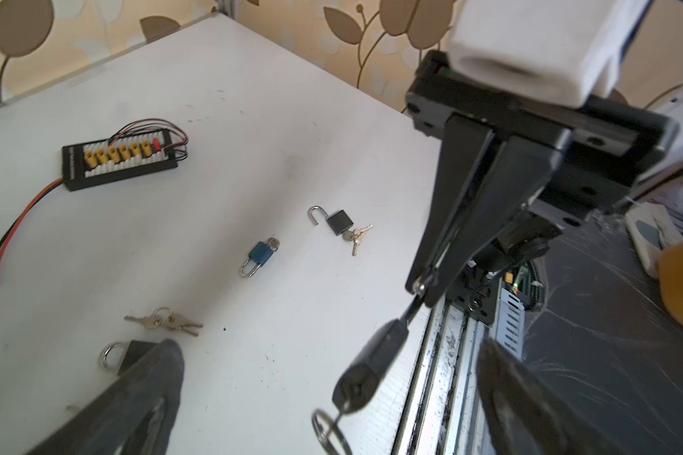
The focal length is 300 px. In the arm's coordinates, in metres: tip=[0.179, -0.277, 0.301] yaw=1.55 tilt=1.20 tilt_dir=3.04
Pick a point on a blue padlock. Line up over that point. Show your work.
Blue padlock: at (259, 255)
Where the gripper would land: (269, 436)
Offset right in the picture: about -0.038 m
Offset up in the picture: about 0.180 m
Picture right, in the arm's axes = (cos(yaw), sin(yaw)) = (cos(1.55), sin(1.55)) = (0.021, 1.000)
Picture up, in the arm's axes = (-sin(yaw), cos(yaw)) = (-1.000, 0.021)
Move = offset right * picture right + offset up * picture up = -0.038 * (0.021, 1.000) + 0.180 * (-1.000, 0.021) = (-0.181, -0.034) m
New position = tip + move = (0.179, -0.277) + (-0.181, -0.034) = (-0.002, -0.311) m
Distance to move = sqrt((-0.181)^2 + (-0.034)^2) = 0.184 m
Lined up to begin with (within 0.02 m)? 0.184 >= 0.02, so no
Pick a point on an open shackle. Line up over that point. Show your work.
Open shackle: at (315, 208)
Where the gripper would land: (269, 436)
Offset right in the picture: about 0.037 m
Offset up in the picture: about 0.270 m
Picture right, in the arm's axes = (cos(yaw), sin(yaw)) = (cos(1.55), sin(1.55)) = (0.021, 1.000)
Picture up, in the arm's axes = (-sin(yaw), cos(yaw)) = (-1.000, 0.021)
Move = offset right * picture right + offset up * picture up = 0.037 * (0.021, 1.000) + 0.270 * (-1.000, 0.021) = (-0.269, 0.043) m
New position = tip + move = (0.179, -0.277) + (-0.269, 0.043) = (-0.090, -0.234) m
Distance to move = sqrt((-0.269)^2 + 0.043^2) = 0.272 m
Lined up to begin with (within 0.02 m)? 0.272 >= 0.02, so no
